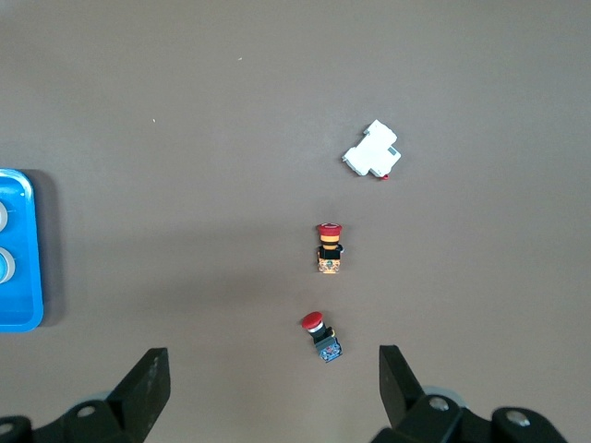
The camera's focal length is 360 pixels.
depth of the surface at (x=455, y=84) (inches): 21.9
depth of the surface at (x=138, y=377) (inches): 4.8
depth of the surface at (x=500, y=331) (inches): 24.0
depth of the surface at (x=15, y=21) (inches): 21.5
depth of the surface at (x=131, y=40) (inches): 21.7
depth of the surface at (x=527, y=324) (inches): 23.9
